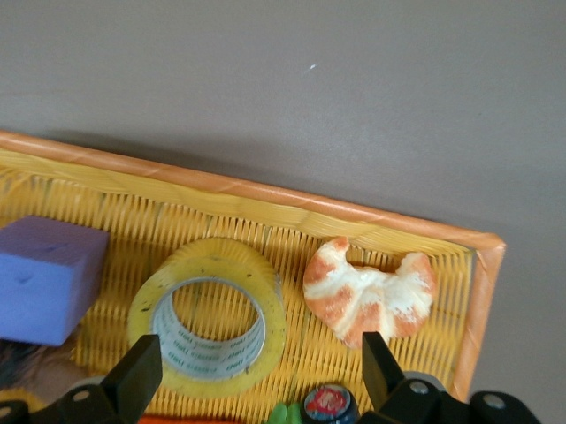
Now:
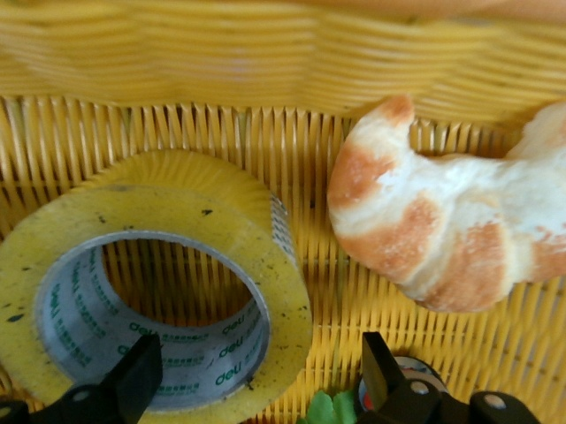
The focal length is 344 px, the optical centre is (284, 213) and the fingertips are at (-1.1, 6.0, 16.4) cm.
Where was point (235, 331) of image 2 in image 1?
[239, 346]
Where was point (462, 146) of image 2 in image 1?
[378, 262]
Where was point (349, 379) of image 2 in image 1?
[300, 396]
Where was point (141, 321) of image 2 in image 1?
[184, 331]
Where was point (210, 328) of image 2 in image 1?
[222, 343]
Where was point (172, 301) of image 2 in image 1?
[203, 323]
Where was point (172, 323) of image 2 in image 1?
[200, 336]
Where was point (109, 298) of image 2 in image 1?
[171, 313]
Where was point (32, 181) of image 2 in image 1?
[151, 241]
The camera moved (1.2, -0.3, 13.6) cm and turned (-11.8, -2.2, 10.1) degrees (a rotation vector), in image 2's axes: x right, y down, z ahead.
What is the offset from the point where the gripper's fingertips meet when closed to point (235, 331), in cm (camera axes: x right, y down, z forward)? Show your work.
Match in image 1: (239, 346)
Lens distortion: small
Corrected for the turn = (239, 346) rotated by (11.8, 2.2, -10.1) degrees = (271, 274)
Disparity in y = 274 - 331 = -57 px
Pixels from centre = 274 - 213 = 61 px
Depth = (focal length × move down - pixels from centre × move ahead) / disparity = (344 × (-0.3) - 61 × 13.6) / (-57) = (-103.2 - 829.6) / (-57) = -932.8 / (-57) = 16.4 cm
Right of the camera = (x - centre x) × depth / focal length = (235 - 284) × 16.4 / 344 = -2.3 cm
Down from the camera = (y - centre y) × depth / focal length = (331 - 213) × 16.4 / 344 = 5.6 cm
Offset = (right, down, depth) - fingertips = (-2.3, 5.6, 16.4) - (-1.1, 6.0, 16.4) = (-1.2, -0.4, 0.0) cm
Is that point where the fingertips would close? yes
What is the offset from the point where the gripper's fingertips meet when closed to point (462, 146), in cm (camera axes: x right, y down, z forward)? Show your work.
Match in image 1: (378, 262)
Lens distortion: small
Corrected for the turn = (378, 262) rotated by (11.8, 2.2, -10.1) degrees = (393, 173)
Disparity in x = 393 - 462 = -69 px
Pixels from centre = 393 - 284 = 109 px
Depth = (focal length × move right - pixels from centre × move ahead) / disparity = (344 × 1.2 - 109 × 13.6) / (-69) = (412.8 - 1482.4) / (-69) = -1069.6 / (-69) = 15.5 cm
Right of the camera = (x - centre x) × depth / focal length = (462 - 284) × 15.5 / 344 = 8.0 cm
Down from the camera = (y - centre y) × depth / focal length = (146 - 213) × 15.5 / 344 = -3.0 cm
Offset = (right, down, depth) - fingertips = (8.0, -3.0, 15.5) - (-1.1, 6.0, 16.4) = (9.1, -9.0, -0.9) cm
Is that point where the fingertips would close? no
